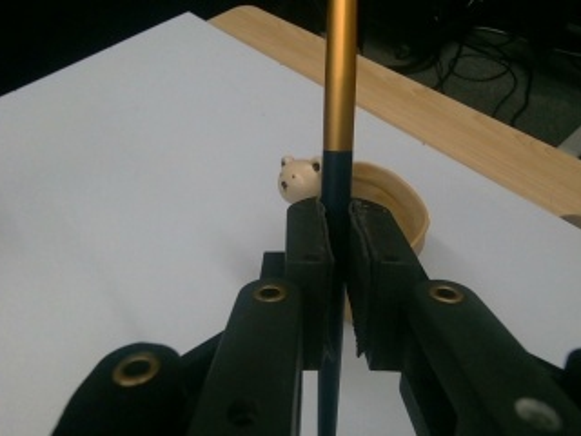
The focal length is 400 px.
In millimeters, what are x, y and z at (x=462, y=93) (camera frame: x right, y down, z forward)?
(664, -481, 1505)

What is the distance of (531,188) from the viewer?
1.133 feet

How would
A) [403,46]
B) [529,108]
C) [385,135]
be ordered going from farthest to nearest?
[403,46] > [529,108] > [385,135]

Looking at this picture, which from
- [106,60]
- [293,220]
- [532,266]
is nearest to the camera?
[293,220]

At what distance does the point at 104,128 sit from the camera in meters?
0.417

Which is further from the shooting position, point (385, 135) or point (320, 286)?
point (385, 135)

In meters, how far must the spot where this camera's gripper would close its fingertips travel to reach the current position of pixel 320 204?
0.013

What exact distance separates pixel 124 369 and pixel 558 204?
0.374 m

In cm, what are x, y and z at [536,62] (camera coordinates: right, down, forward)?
(101.3, -63.9, 158.8)

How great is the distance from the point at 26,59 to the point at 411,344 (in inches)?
30.34

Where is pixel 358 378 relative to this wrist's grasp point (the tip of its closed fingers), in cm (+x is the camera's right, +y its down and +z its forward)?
(3.0, 9.0, 12.8)

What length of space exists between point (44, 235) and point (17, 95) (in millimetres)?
238

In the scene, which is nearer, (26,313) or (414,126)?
(26,313)

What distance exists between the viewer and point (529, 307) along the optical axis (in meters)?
0.257

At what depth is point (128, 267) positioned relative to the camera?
0.307 metres

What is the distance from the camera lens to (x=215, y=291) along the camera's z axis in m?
0.287

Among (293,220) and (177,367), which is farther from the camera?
(293,220)

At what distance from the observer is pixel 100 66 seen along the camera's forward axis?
0.494 meters

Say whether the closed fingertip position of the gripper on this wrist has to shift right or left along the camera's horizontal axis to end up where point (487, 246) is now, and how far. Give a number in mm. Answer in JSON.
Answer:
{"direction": "right", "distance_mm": 135}

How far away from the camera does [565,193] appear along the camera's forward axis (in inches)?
13.29

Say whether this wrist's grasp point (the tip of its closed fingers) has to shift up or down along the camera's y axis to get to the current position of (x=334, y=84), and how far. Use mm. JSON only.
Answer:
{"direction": "up", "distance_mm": 43}

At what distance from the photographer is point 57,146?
40.6cm

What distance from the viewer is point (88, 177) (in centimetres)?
37.3

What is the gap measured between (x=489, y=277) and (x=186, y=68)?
1.310ft

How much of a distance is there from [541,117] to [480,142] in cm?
126.9

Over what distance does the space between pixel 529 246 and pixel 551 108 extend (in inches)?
56.53

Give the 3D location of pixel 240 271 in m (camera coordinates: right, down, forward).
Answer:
(-0.037, 0.040, 0.296)
